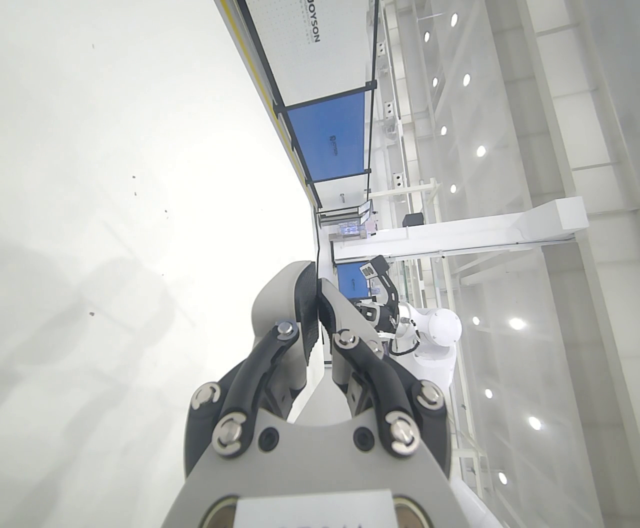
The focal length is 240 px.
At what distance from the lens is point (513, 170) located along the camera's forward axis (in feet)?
10.510

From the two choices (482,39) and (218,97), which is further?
(482,39)

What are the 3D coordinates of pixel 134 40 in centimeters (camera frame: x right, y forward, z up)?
(-13.1, 15.4, 17.2)

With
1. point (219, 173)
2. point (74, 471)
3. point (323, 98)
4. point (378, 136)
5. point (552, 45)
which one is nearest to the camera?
point (74, 471)

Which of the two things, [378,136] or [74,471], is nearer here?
[74,471]

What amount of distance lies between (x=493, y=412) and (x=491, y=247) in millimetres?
3007

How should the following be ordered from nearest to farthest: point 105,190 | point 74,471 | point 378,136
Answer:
point 74,471 < point 105,190 < point 378,136

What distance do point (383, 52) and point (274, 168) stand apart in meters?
6.548

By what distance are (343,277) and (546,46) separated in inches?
154.18

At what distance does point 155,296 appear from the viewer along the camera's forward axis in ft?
0.521

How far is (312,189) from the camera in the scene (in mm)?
3302

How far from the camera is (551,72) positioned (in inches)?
99.76

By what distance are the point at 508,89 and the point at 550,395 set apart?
14.169ft

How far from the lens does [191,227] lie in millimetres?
202

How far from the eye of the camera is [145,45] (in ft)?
0.534

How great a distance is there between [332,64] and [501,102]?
10.214ft

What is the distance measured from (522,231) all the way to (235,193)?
371.7 cm

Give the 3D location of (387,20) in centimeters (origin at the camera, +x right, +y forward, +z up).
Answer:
(153.8, 474.7, 562.8)

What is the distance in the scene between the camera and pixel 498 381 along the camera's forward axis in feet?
12.243

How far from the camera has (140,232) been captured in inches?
5.97

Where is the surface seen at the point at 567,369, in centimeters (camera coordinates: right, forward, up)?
(306.4, 263.1, -110.2)

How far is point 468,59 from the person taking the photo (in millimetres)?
3674
